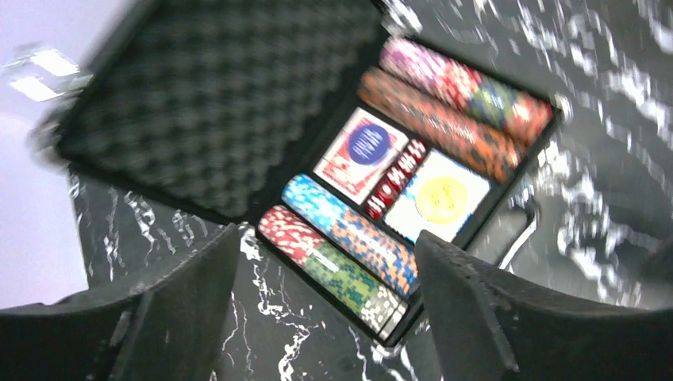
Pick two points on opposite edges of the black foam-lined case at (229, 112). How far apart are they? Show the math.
Real size ≈ 28.8 cm
Endpoints: (55, 112), (376, 112)
Size in the image = 376 - 55 = 321 px
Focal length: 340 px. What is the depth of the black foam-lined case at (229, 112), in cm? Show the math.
Distance = focal length × real size / size in the image = 340 × 28.8 / 321 = 30.5 cm
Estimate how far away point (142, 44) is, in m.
0.236
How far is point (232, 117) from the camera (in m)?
0.320
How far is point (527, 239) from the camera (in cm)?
33.6
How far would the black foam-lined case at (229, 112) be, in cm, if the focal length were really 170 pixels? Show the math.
Distance = focal length × real size / size in the image = 170 × 28.8 / 321 = 15.3 cm
